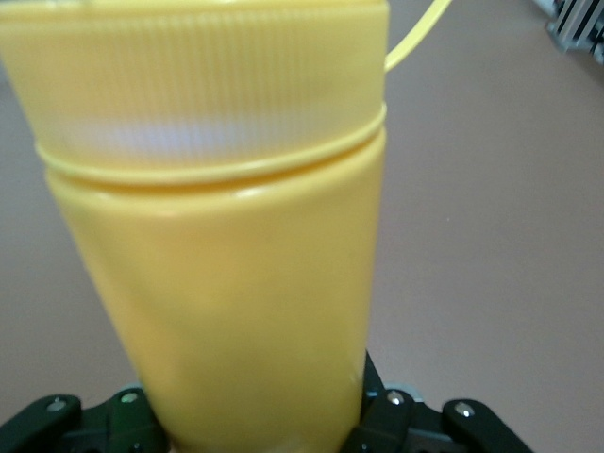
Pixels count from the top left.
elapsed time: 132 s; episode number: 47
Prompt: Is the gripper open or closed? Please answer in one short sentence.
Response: The gripper is open, with its jaws apart on either side of the container.

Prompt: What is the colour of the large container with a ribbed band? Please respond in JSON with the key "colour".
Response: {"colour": "yellow"}

Prompt: How far off is the point at (422,209) from the bottle seen at (226,255)? No need to be exact. Tell me briefly.
Response: Just about 33cm.

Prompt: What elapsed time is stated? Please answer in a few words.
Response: 132 seconds

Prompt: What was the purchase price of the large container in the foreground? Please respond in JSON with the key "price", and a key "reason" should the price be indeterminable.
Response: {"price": null, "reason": "The price cannot be determined from the photo."}

